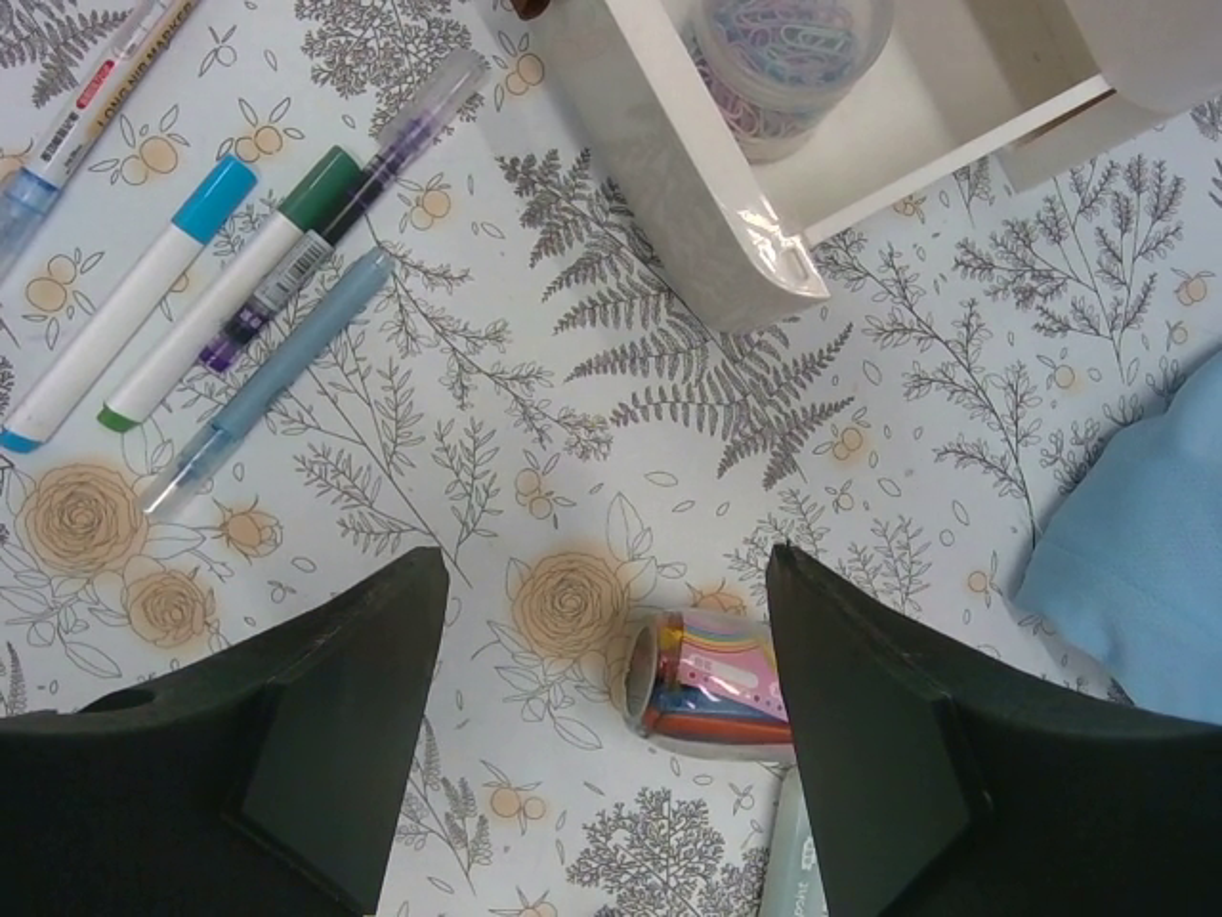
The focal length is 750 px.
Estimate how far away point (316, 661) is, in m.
0.088
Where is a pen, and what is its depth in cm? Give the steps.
Position in the image: (222, 434)
Edges: (149, 513), (389, 254)
Apparent span = sqrt((389 - 149)**2 + (513 - 254)**2) = 353 px
True span ~ 12.1 cm
Depth = focal length * true span / apparent span = 750 * 12.1 / 353 = 25.7 cm
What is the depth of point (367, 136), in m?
0.264
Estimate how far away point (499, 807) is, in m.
0.278
